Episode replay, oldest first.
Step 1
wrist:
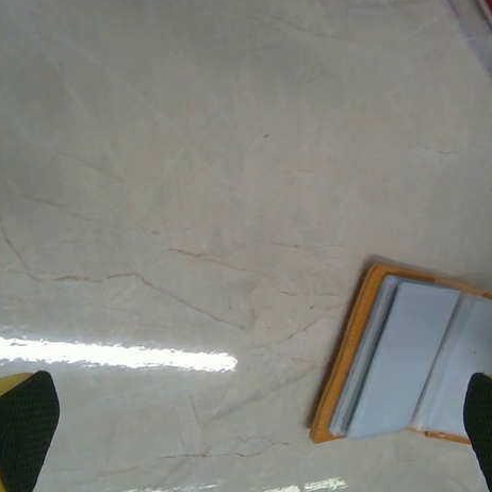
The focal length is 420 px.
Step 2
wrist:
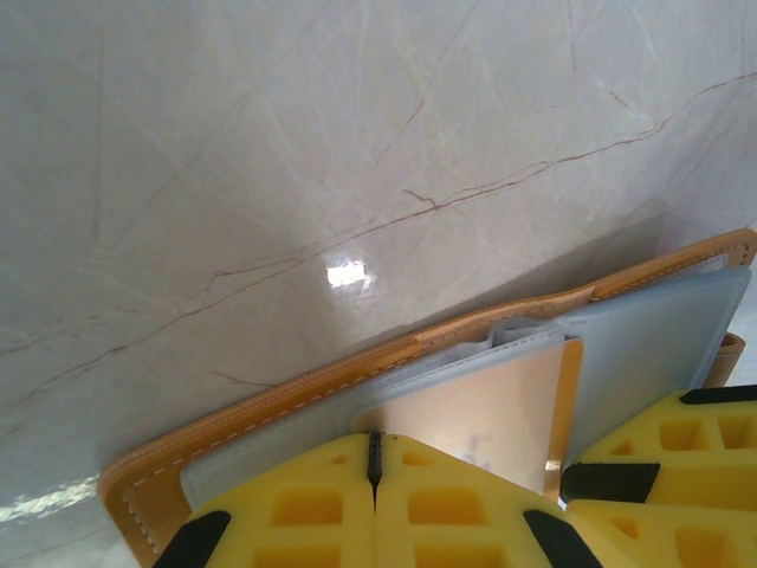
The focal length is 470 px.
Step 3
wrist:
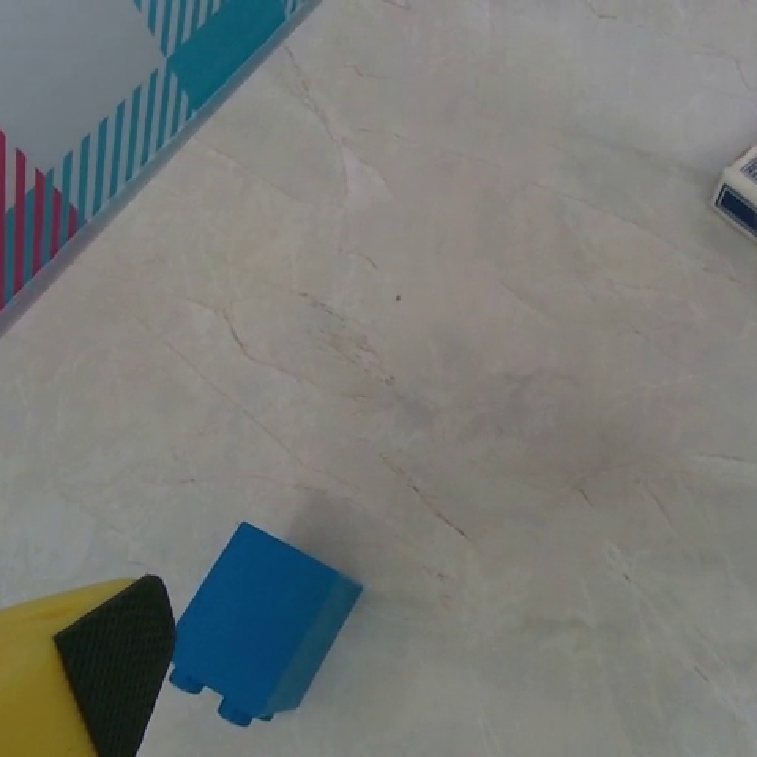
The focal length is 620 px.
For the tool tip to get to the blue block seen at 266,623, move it 5.3 cm to the left, 5.5 cm down and 4.8 cm forward.
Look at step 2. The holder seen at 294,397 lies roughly 2.5 cm from the fingertips.
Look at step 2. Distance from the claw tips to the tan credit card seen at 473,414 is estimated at 2.4 cm.
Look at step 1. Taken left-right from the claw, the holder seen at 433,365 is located 11.0 cm to the right.
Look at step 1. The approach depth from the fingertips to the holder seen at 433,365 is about 13.0 cm.
